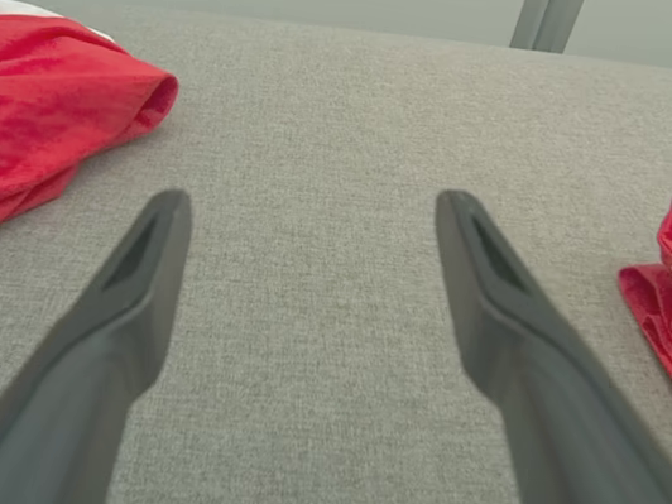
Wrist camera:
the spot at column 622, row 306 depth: 26.3cm.
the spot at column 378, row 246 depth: 26.5cm.
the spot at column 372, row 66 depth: 39.9cm.
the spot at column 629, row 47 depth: 80.1cm.
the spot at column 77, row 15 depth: 41.2cm.
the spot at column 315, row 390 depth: 21.5cm.
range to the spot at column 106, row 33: 39.2cm.
